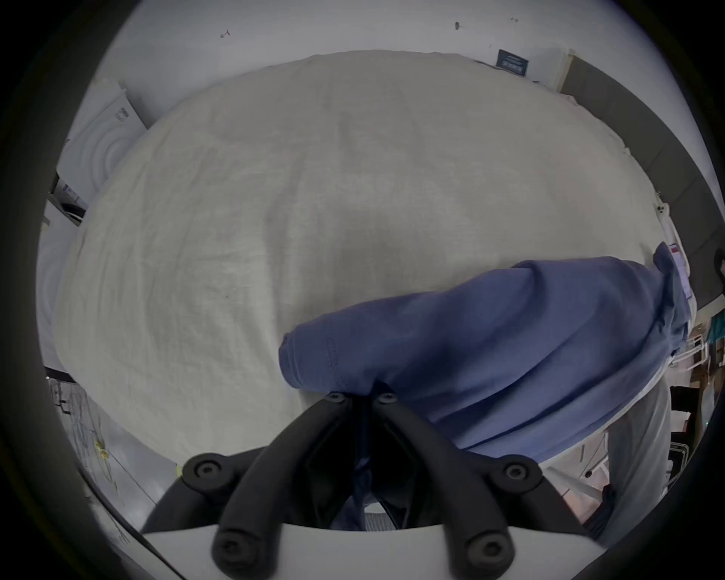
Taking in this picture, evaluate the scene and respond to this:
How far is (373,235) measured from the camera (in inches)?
5.70

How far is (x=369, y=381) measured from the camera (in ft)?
0.317

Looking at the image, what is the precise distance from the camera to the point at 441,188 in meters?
0.159

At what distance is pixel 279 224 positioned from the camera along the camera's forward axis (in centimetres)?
15.1

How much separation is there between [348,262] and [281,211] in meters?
0.073

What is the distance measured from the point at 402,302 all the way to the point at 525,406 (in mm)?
111

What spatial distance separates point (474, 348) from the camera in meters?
0.105

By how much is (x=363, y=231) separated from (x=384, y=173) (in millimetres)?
64

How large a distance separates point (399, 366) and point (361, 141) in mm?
206

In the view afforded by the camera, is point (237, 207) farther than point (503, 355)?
Yes

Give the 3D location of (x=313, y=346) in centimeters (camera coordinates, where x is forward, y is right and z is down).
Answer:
(10.4, -2.5, 2.8)

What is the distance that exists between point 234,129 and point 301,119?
11.6 centimetres

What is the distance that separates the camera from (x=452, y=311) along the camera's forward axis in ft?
0.356

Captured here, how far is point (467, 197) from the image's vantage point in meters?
0.156

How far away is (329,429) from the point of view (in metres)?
0.067

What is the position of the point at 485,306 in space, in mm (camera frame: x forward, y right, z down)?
(107, 68, 9)

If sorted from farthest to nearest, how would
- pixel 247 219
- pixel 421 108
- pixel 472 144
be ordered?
pixel 421 108
pixel 472 144
pixel 247 219

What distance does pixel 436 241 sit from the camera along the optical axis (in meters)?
0.142

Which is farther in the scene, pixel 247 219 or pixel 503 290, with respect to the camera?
pixel 247 219

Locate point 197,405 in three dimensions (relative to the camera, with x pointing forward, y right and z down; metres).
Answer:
(0.109, -0.119, 0.083)

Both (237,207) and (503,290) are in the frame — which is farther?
(237,207)

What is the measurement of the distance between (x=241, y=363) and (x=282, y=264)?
72 millimetres

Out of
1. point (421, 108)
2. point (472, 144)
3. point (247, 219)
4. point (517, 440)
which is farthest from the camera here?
point (421, 108)
